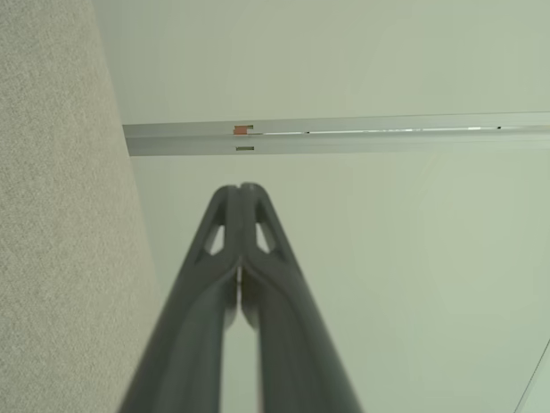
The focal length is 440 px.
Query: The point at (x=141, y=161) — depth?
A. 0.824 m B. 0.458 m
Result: A. 0.824 m
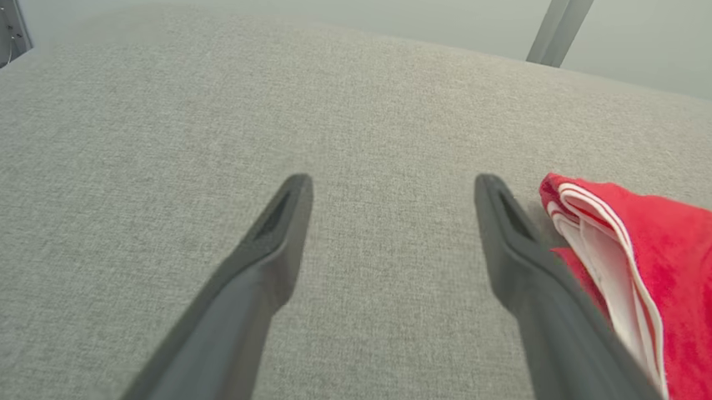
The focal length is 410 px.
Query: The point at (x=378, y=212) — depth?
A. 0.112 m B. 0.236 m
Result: B. 0.236 m
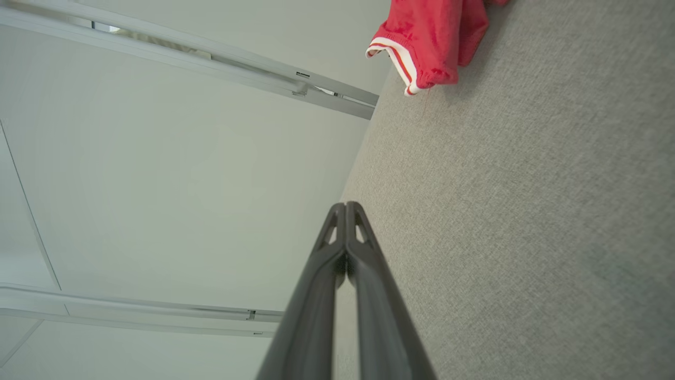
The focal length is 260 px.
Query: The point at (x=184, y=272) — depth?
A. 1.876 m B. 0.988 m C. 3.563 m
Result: B. 0.988 m
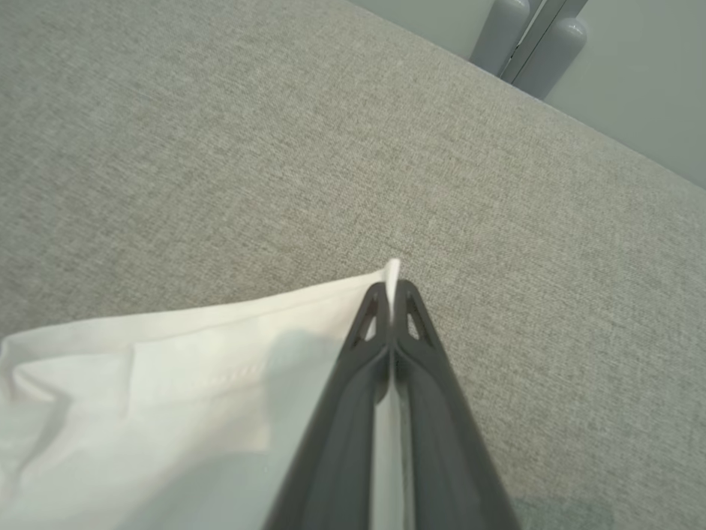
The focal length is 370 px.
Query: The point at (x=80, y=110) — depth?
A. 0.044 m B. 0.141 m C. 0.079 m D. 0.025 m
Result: B. 0.141 m
